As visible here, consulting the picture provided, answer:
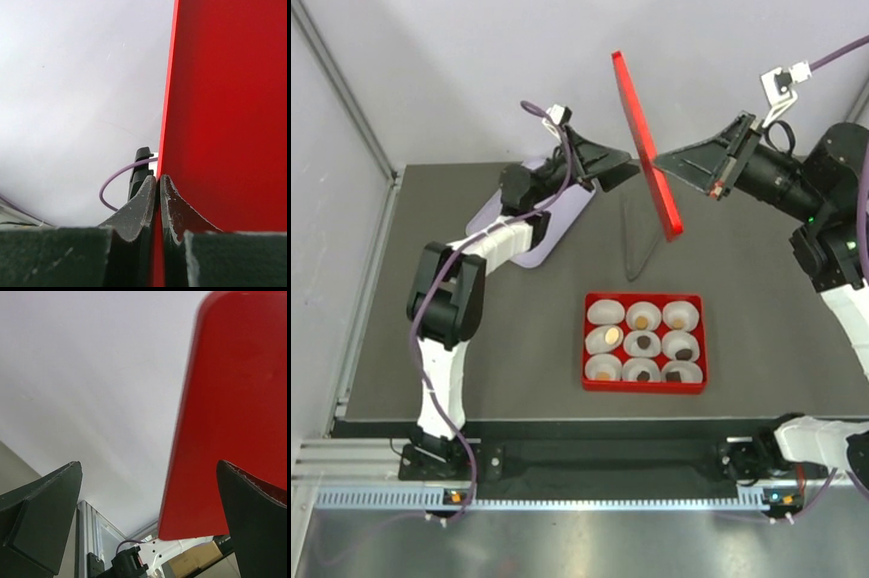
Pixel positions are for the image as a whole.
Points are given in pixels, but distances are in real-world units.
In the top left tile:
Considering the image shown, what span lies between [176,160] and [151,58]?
68.1 cm

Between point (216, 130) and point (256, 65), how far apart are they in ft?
0.18

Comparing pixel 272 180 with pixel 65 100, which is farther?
pixel 65 100

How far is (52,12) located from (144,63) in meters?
0.28

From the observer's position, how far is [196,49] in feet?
0.52

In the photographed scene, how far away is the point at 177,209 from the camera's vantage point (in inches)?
3.54

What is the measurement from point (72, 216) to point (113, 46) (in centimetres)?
60.4

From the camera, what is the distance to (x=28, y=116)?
2.521 ft

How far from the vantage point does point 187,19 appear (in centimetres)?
15.9

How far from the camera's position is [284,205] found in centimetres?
15.6

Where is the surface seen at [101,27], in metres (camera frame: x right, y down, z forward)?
(-0.118, -0.331, 0.719)

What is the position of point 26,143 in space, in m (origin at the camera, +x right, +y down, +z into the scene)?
(-0.358, 0.000, 0.796)

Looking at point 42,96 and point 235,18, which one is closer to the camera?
point 235,18

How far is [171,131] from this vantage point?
15.3 centimetres

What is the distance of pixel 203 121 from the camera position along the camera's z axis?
0.16 m

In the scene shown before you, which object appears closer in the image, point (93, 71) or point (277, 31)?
point (277, 31)

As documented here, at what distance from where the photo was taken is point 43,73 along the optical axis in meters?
0.73

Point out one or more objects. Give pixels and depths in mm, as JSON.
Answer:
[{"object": "lid", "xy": [266, 118], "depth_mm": 160}]
